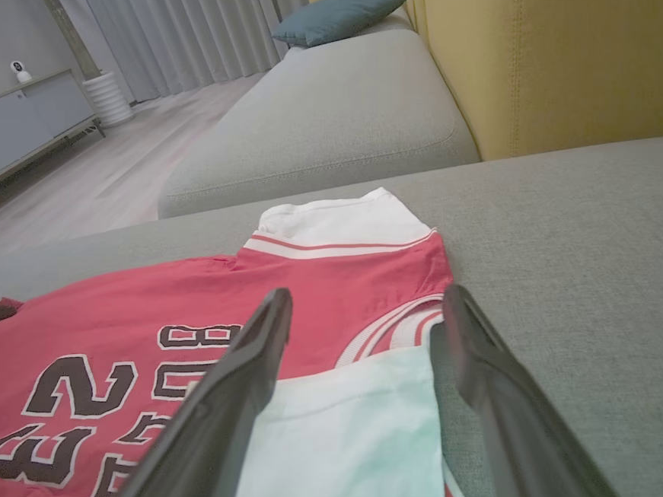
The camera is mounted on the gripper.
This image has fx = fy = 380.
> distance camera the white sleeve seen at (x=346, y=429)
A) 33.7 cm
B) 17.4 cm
B)
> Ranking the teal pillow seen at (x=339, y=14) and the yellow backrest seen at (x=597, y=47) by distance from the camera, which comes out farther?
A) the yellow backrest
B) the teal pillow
B)
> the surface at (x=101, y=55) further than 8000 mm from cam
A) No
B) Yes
A)
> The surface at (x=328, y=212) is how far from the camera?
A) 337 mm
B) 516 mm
A)
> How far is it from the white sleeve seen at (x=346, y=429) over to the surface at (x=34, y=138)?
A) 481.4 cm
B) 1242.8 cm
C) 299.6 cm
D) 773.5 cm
C)
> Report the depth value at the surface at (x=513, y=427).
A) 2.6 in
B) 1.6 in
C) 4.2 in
A)
